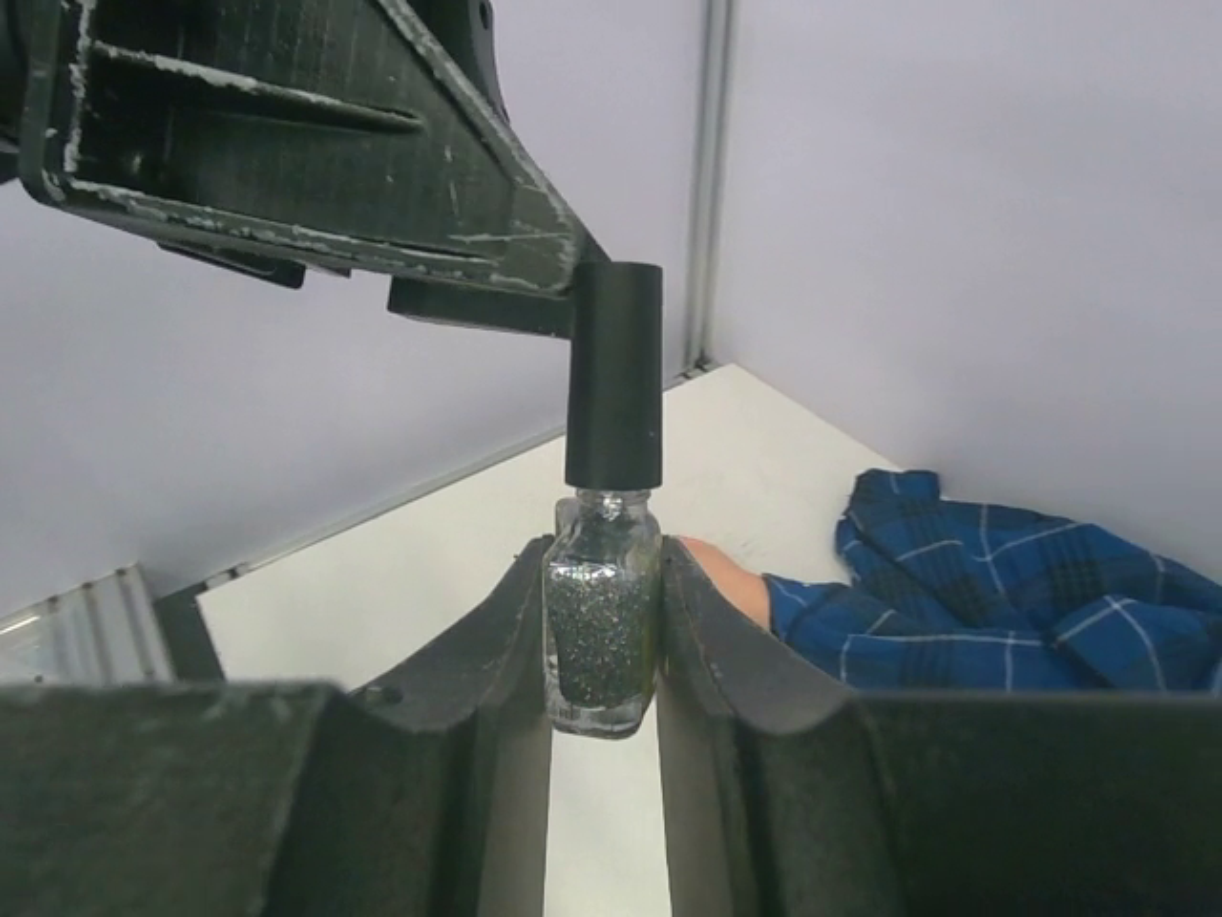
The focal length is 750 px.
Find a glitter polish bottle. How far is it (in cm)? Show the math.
Position in the image: (604, 558)
Endpoints: (596, 736), (612, 264)
Size in the image = √((612 − 596)² + (736 − 264)²) = 472 px
Real size ≈ 7.1 cm
Distance from the camera = focal length × real size / size in the image = 750 × 7.1 / 472 = 11.3 cm
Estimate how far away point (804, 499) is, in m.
0.809
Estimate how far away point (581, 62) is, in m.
0.740
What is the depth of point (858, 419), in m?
0.872
